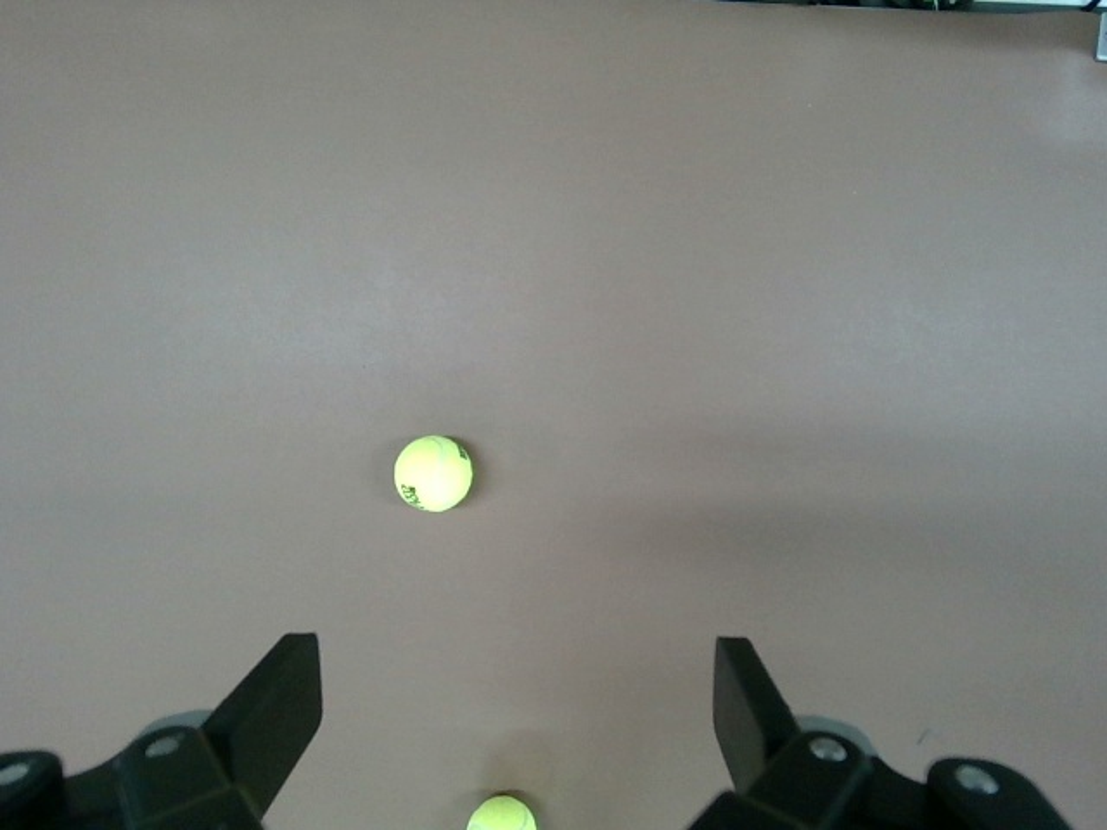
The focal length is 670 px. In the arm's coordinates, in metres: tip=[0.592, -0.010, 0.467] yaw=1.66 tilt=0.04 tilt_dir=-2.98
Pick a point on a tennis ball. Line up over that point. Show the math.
Tennis ball: at (433, 466)
Going straight down, the gripper lands at: (551, 466)
Offset right in the picture ≈ -0.101 m
Offset up in the picture ≈ 0.008 m
Picture right, in the arm's axes = (cos(yaw), sin(yaw)) = (cos(1.66), sin(1.66)) = (-0.089, 0.996)
Picture up, in the arm's axes = (-sin(yaw), cos(yaw)) = (-0.996, -0.089)
Move = offset right * picture right + offset up * picture up = -0.101 * (-0.089, 0.996) + 0.008 * (-0.996, -0.089) = (0.001, -0.101) m
New position = tip + move = (0.592, -0.010) + (0.001, -0.101) = (0.593, -0.111) m
Distance to move = sqrt(0.001^2 + (-0.101)^2) = 0.101 m
Lined up before the move (within 0.02 m)? 0.101 >= 0.02, so no
